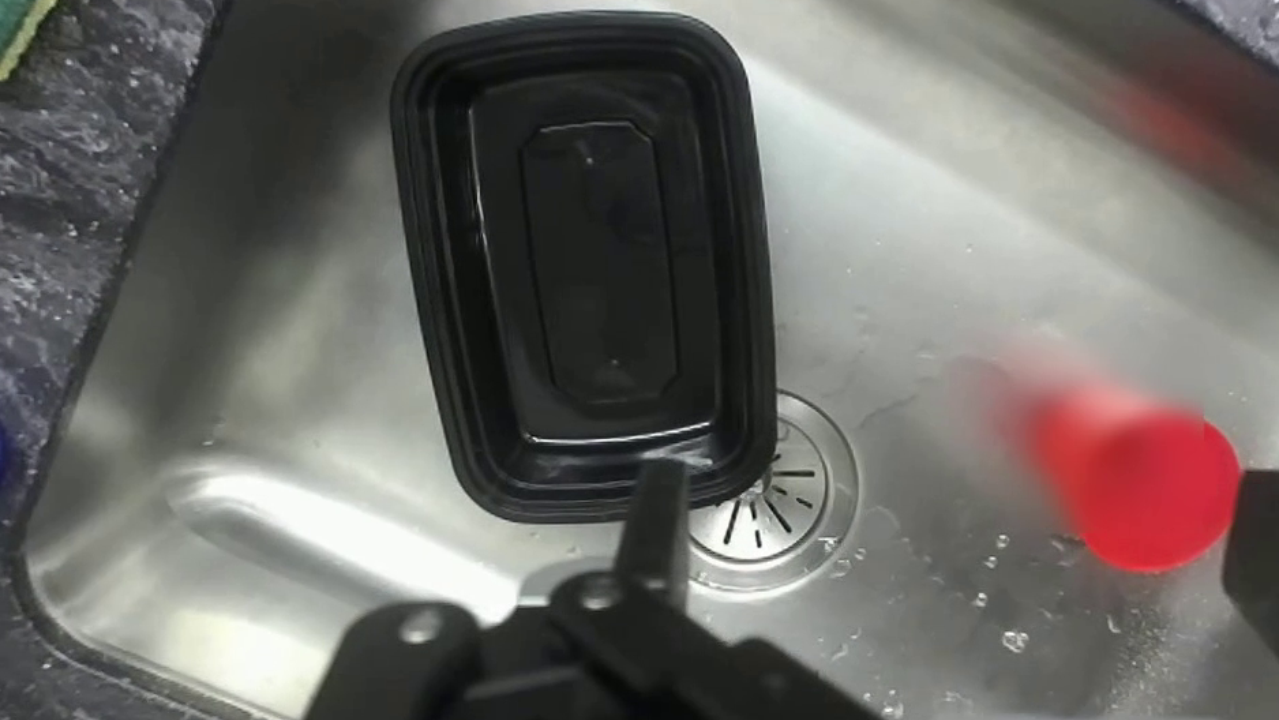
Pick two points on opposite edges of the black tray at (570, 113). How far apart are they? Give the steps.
True size ~ 15.3 cm
Edges: (416, 289), (765, 241)
Size in the image = sqrt((765 - 416)**2 + (289 - 241)**2) = 352 px
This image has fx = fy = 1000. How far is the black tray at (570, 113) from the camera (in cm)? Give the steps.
Depth = focal length * true size / size in the image = 1000 * 15.3 / 352 = 43.5 cm
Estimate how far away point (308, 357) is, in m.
0.479
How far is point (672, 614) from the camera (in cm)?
11.3
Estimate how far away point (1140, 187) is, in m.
0.486
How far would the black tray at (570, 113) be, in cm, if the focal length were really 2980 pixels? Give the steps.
Depth = focal length * true size / size in the image = 2980 * 15.3 / 352 = 129.5 cm
